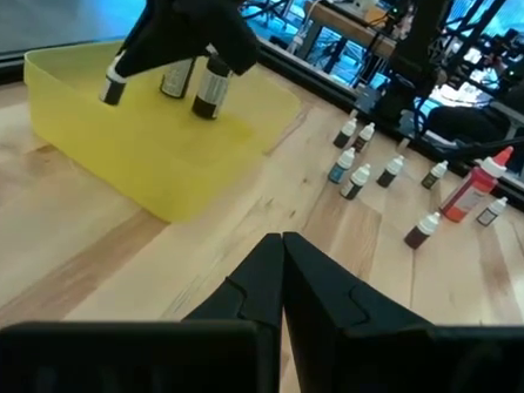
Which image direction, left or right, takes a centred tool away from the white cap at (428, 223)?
Left
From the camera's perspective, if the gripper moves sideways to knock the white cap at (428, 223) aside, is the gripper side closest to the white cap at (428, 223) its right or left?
Right
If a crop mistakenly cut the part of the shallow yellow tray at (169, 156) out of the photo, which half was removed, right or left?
Left
